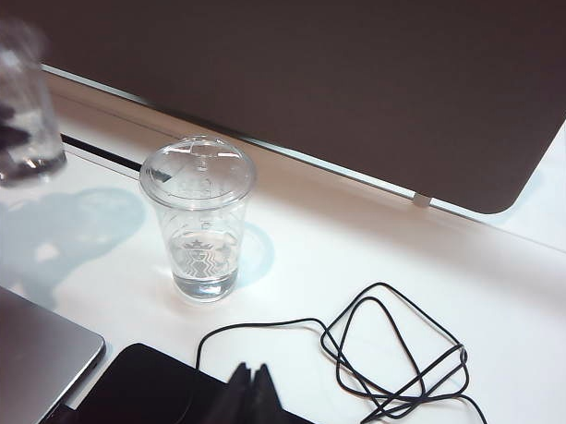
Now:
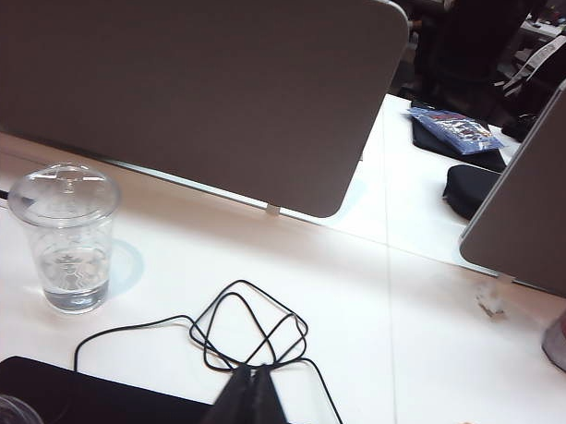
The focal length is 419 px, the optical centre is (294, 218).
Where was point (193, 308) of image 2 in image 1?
[325, 312]
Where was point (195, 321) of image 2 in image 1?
[327, 327]
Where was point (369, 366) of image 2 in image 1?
[552, 419]
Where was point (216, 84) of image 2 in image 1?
[370, 45]
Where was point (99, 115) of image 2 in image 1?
[238, 88]
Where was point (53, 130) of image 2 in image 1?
[193, 105]
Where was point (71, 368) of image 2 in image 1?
[193, 364]
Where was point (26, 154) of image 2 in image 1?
[167, 130]
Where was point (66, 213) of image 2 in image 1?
[198, 193]
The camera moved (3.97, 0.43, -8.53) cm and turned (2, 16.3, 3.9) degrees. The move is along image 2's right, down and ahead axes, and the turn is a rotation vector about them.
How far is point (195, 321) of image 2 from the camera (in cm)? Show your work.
Same point in image 1: (327, 327)
Lens distortion: small
Corrected for the turn = (327, 327) rotated by (-2, -16.3, -3.9) degrees = (214, 346)
Shift in y = 346 - 321 = 25 px
Pixels from centre = 346 - 218 = 128 px
Depth = (focal length * move down - pixels from centre * move ahead) / shift = (419 * 0.43 - 128 * (-8.53)) / 25 = (180.17 - (-1091.84)) / 25 = 1272.01 / 25 = 50.9 cm
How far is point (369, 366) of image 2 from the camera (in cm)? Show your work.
Same point in image 1: (552, 419)
Lens distortion: small
Corrected for the turn = (552, 419) rotated by (-2, -16.3, -3.9) degrees = (423, 399)
Shift in x = 423 - 369 = 54 px
Pixels from centre = 423 - 294 = 129 px
Depth = (focal length * move right - pixels from centre * move ahead) / shift = (419 * 3.97 - 129 * (-8.53)) / 54 = (1663.43 - (-1100.37)) / 54 = 2763.8 / 54 = 51.2 cm
